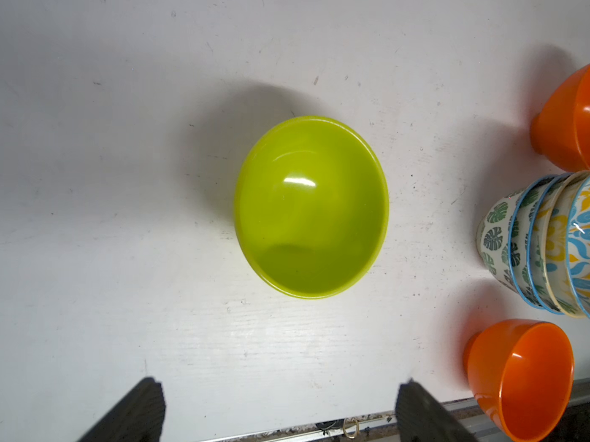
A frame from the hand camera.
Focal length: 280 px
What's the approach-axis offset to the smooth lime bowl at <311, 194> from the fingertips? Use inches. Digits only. 6.1
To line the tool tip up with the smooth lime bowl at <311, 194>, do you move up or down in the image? up
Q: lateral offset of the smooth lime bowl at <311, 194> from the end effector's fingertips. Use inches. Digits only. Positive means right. +0.9
